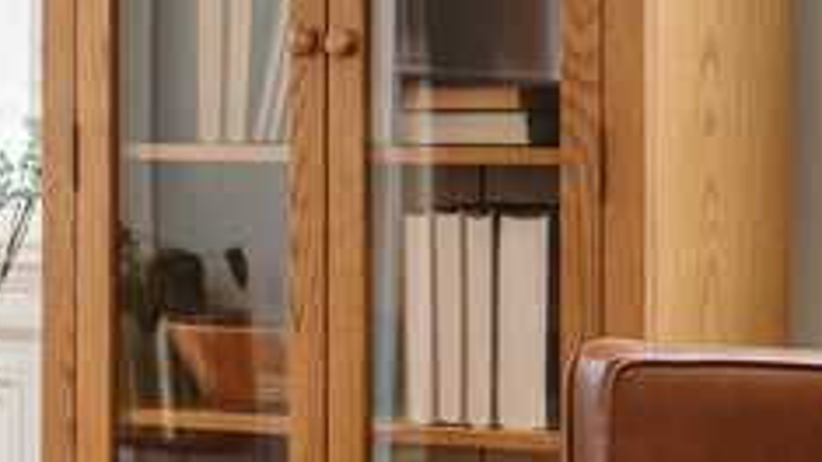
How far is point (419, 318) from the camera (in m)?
2.891
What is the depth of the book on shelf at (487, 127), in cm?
284.4
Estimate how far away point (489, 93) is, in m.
2.843
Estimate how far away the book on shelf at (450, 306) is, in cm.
287.9
